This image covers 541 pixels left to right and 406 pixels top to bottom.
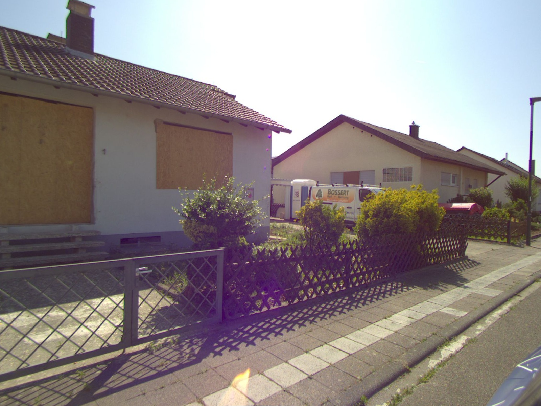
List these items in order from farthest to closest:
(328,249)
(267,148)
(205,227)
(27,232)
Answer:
(267,148) → (328,249) → (27,232) → (205,227)

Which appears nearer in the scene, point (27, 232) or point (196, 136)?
point (27, 232)

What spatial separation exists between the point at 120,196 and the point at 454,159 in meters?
18.5

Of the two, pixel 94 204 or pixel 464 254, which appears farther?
pixel 464 254

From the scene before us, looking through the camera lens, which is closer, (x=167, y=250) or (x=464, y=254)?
(x=167, y=250)

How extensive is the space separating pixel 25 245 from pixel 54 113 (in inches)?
109

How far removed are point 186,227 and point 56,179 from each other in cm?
396

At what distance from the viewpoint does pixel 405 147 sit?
18924 mm

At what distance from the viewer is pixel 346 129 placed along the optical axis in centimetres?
2186

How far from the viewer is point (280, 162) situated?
2633 cm

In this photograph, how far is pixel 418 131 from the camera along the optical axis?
87.4 feet

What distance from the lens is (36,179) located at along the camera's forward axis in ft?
22.0

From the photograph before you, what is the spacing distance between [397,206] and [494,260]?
3.37m

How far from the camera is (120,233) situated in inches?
299

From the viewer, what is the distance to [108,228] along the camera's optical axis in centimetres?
741

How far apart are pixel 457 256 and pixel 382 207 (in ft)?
9.41

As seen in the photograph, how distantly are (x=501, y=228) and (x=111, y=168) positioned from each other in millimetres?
14722

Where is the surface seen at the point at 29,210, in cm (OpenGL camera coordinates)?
(-489, -16, -665)

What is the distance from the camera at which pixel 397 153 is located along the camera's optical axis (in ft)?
63.3

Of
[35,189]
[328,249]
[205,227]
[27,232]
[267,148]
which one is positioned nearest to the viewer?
[205,227]

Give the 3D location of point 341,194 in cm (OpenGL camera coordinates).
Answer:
(322, 40, -1531)

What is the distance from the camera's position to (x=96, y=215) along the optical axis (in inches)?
285

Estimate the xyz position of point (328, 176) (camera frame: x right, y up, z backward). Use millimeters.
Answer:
(3905, 1720, -22910)
